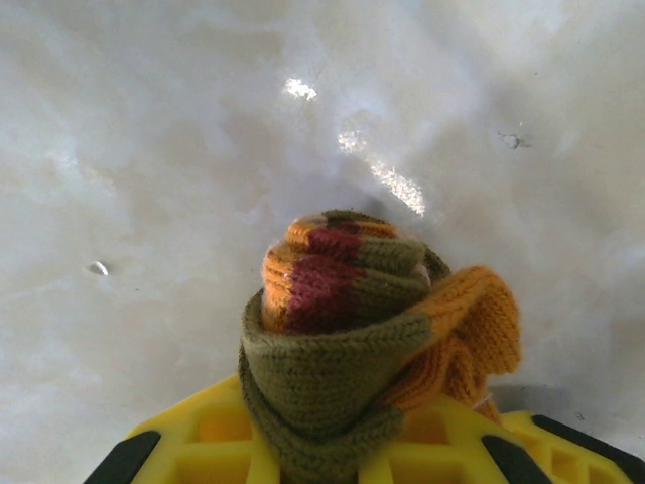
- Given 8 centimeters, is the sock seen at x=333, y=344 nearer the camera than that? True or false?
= true
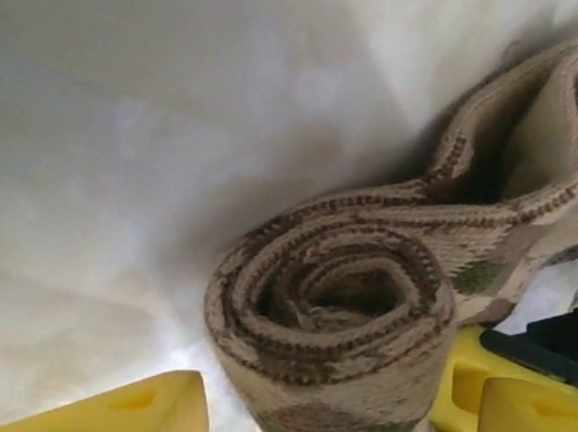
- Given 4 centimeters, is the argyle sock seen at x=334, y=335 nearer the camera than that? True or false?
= false
